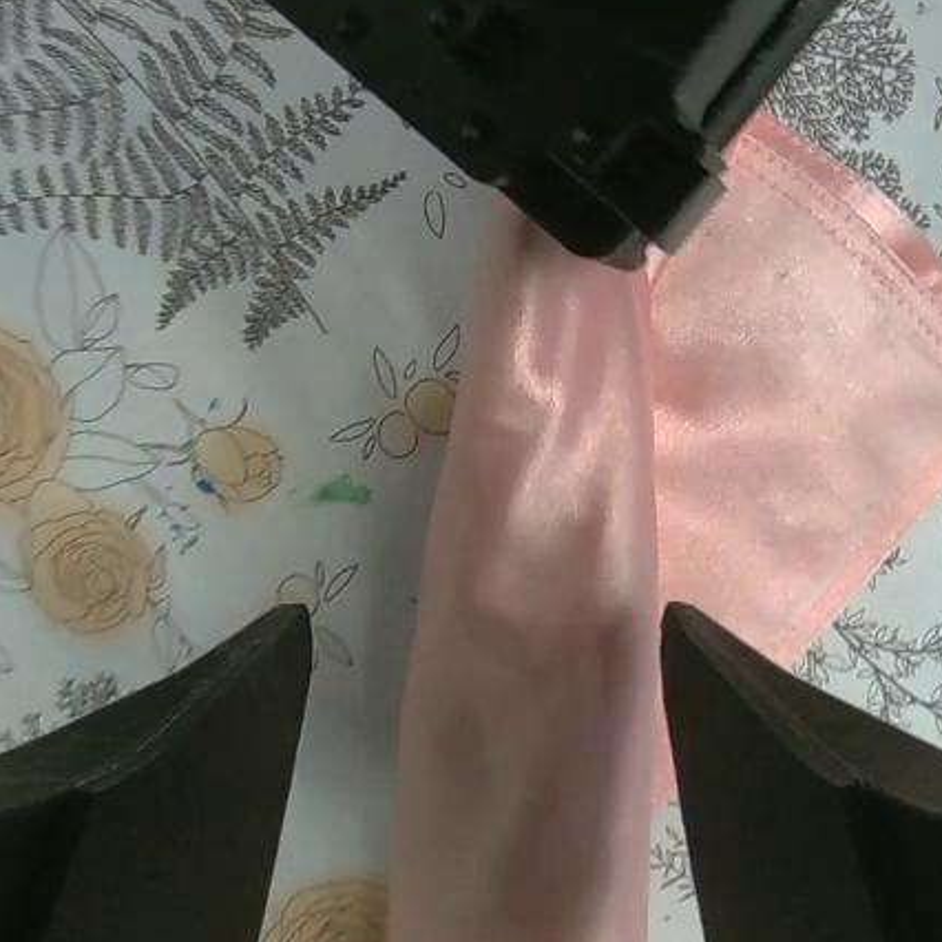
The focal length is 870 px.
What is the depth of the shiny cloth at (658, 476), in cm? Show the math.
Physical size ≈ 19.0 cm
Opposite edges: (389, 934), (840, 168)
Size in the image = √((840 - 389)² + (934 - 168)²) = 889 px
Depth = focal length × physical size / size in the image = 870 × 19.0 / 889 = 18.6 cm
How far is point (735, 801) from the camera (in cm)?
10.4
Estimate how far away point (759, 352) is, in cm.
18.8
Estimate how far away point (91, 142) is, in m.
0.179
